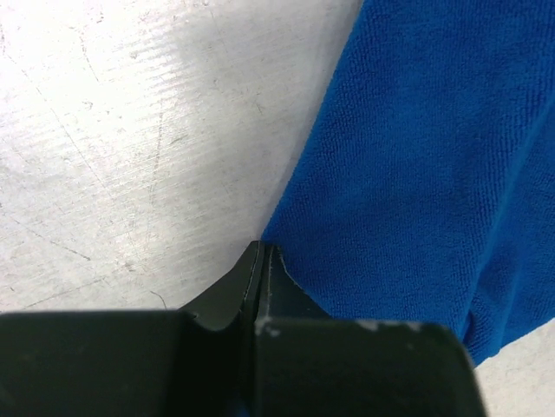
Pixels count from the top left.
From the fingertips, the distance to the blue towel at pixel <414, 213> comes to 68 mm.
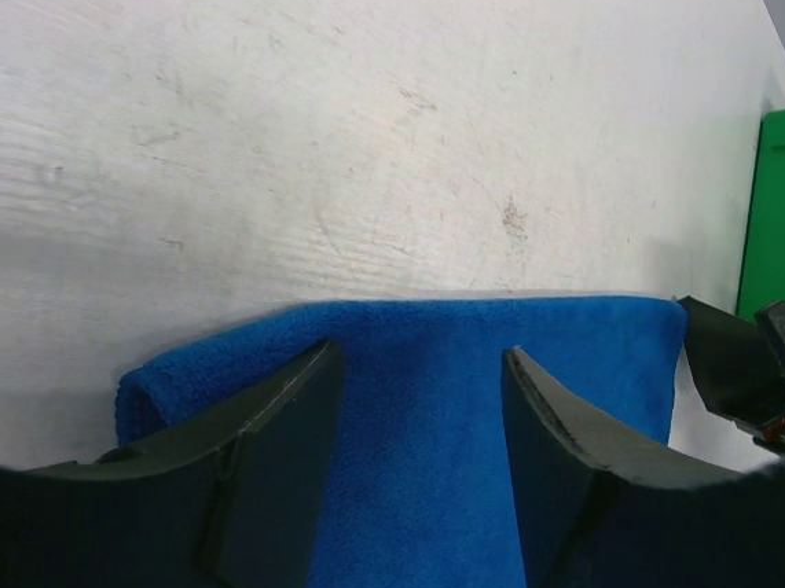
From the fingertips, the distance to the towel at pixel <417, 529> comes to 70 mm.
